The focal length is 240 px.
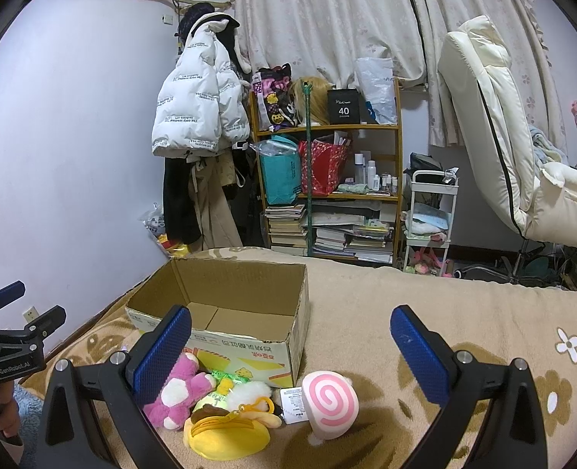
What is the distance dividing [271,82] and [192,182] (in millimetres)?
604

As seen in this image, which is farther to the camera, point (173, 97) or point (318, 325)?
point (173, 97)

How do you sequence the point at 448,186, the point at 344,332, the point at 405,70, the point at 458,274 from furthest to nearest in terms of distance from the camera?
1. the point at 458,274
2. the point at 405,70
3. the point at 448,186
4. the point at 344,332

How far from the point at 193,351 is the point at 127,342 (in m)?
0.203

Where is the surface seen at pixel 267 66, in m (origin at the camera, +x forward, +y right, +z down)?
(1.072, -0.122, -0.934)

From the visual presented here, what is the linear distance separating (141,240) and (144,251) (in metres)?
0.070

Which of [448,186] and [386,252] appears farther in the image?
[386,252]

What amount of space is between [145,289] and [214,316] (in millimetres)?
138

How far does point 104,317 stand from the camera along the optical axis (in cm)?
48.0

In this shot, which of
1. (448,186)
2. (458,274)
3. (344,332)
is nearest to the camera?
(344,332)

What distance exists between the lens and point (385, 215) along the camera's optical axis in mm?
1078

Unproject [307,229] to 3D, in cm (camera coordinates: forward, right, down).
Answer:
(117.9, 9.5, -2.4)

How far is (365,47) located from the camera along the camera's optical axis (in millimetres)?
826

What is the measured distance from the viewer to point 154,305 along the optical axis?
12.95 inches

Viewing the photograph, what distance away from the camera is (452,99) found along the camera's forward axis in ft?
2.515

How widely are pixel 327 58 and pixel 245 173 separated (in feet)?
2.584

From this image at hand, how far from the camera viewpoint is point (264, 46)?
3.353 ft

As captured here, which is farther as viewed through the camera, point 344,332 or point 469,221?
point 469,221

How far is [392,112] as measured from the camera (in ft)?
2.737

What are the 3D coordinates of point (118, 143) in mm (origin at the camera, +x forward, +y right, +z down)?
(935, -888, -479)

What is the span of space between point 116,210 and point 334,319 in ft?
3.864

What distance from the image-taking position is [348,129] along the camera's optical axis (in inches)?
38.00

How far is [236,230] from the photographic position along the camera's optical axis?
1.226m
